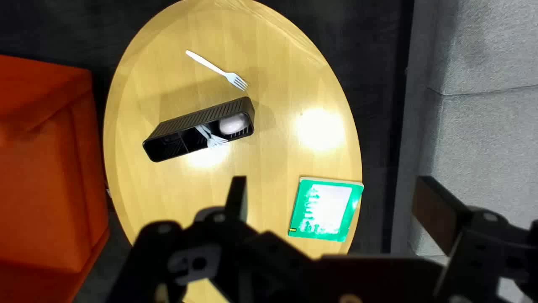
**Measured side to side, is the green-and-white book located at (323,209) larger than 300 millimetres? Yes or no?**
no

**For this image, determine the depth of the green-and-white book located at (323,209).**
About 97.9 centimetres from the camera.

